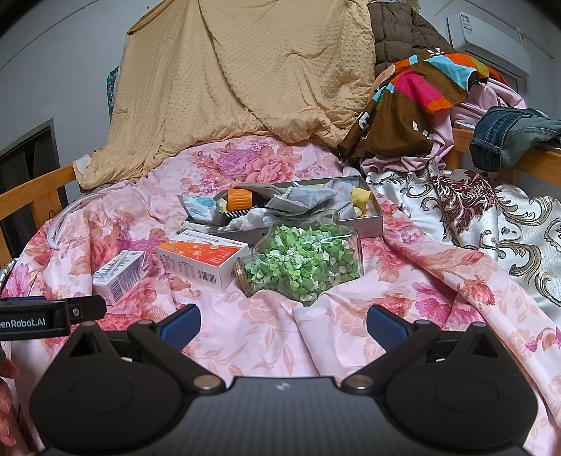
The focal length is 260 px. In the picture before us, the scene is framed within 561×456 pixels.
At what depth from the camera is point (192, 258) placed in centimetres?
34.1

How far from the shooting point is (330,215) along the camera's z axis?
367 millimetres

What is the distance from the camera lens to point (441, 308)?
25.0 cm

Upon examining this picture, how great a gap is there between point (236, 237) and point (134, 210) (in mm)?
294

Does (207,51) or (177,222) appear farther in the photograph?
(207,51)

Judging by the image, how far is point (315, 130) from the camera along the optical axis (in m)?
0.76

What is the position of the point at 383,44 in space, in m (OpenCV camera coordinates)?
(0.338, -0.677, 0.643)

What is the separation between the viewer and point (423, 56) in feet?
1.90

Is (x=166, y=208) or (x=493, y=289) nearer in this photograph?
(x=493, y=289)

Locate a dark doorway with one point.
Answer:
(22, 165)

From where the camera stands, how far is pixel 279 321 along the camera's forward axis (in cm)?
27.0

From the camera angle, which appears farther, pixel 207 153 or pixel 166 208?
pixel 207 153

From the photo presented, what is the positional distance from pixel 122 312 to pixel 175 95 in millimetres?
887

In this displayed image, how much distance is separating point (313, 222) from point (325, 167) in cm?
43.3

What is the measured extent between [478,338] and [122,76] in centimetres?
148.1

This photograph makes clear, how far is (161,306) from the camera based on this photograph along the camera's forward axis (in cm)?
27.1

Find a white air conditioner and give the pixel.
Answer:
(489, 43)

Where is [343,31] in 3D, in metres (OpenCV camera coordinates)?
(0.209, -0.751, 0.676)

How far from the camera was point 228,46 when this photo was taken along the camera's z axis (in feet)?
2.84
